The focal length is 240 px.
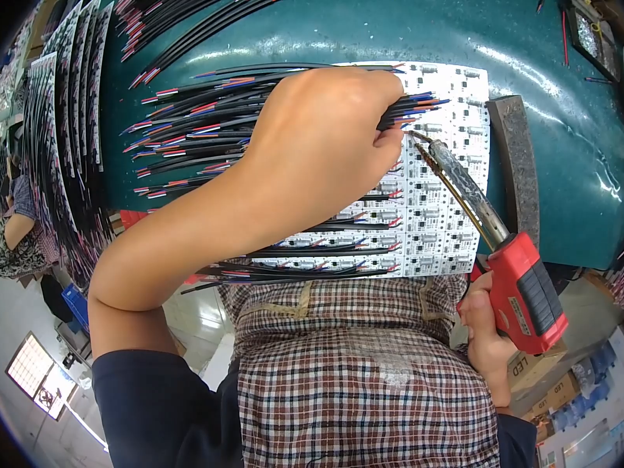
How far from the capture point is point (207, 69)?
6.67 inches

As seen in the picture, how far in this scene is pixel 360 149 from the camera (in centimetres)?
10.9

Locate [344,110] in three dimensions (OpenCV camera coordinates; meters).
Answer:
(0.014, -0.056, 0.097)

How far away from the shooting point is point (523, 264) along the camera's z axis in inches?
3.94

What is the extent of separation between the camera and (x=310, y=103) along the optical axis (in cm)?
10.2

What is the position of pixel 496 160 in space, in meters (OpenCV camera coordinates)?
(0.165, -0.067, 0.161)

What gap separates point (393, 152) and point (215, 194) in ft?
0.371

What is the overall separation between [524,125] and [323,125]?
17.7 centimetres

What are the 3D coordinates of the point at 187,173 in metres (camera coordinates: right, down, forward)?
(-0.132, -0.063, 0.223)

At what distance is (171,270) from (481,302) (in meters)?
0.224

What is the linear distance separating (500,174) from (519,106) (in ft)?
0.228

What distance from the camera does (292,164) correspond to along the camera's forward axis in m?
0.111

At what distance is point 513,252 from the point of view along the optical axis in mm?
104

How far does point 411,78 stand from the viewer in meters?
0.149

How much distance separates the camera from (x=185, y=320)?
1.766 metres

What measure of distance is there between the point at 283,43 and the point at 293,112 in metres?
0.109

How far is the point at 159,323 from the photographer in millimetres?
191
